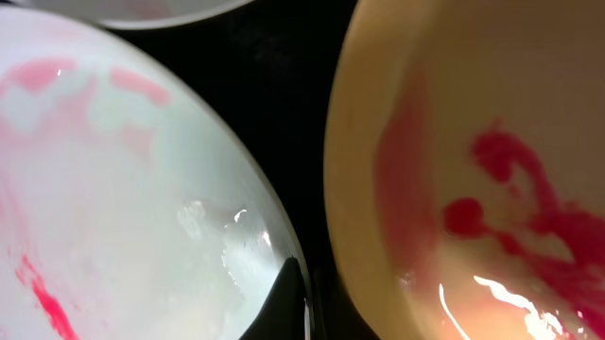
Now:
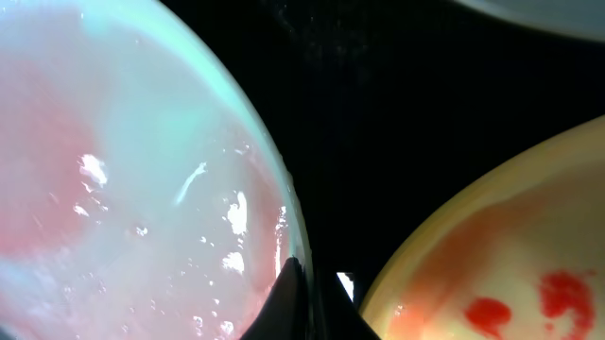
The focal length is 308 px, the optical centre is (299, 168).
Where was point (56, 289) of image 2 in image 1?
out of view
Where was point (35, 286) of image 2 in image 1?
out of view
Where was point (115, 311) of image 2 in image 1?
out of view
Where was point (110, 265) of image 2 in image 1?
out of view
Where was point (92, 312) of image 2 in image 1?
out of view
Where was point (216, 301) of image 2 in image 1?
out of view
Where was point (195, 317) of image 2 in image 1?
out of view
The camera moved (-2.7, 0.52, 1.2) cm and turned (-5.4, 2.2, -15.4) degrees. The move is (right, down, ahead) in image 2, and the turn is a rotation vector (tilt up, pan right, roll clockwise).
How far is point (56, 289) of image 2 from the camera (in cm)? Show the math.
In image 1: out of view, so can't triangulate
Estimated depth ≈ 13.8 cm
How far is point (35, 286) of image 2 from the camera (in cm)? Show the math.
In image 1: out of view, so can't triangulate
Estimated depth ≈ 13.9 cm
